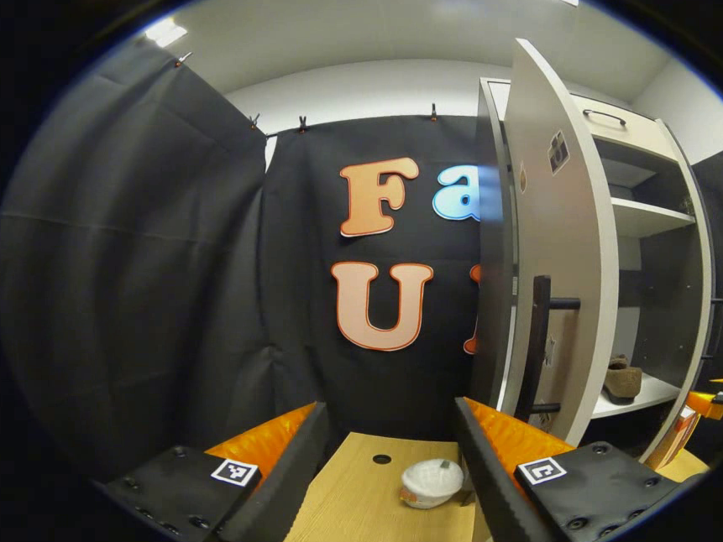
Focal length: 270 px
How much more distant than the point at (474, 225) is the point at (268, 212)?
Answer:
~13.4 cm
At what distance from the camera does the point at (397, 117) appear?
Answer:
~84.0 cm
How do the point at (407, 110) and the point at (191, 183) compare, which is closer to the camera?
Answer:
the point at (191, 183)
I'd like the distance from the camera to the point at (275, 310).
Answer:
~79.6 cm
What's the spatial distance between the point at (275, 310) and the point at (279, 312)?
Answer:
~1.7 cm
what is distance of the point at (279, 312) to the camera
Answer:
~79.3 cm
